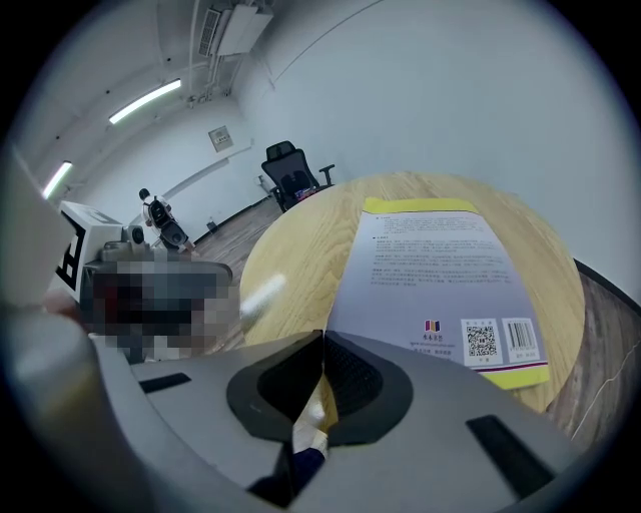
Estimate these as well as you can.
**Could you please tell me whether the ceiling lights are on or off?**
The ceiling lights are on.

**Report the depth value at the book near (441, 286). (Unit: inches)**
Roughly 5 inches

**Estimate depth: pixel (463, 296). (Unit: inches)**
Roughly 4 inches

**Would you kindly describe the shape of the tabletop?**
The tabletop is round.

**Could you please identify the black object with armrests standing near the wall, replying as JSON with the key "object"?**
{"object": "office chair"}

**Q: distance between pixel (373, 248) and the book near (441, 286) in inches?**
Roughly 4 inches

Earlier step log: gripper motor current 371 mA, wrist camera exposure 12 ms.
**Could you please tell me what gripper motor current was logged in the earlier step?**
371 mA

